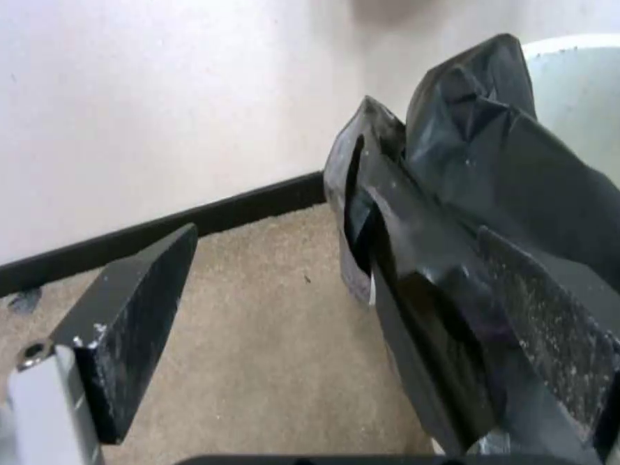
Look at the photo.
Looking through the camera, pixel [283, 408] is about 47.0cm away.
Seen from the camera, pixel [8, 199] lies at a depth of 58.7cm.
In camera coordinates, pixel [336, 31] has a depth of 54.2cm.
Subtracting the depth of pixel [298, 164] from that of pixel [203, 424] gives -18.1cm.
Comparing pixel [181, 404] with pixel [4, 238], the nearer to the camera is pixel [181, 404].
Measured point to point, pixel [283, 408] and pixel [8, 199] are 55.2cm apart.
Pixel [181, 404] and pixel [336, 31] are 48.7cm apart.
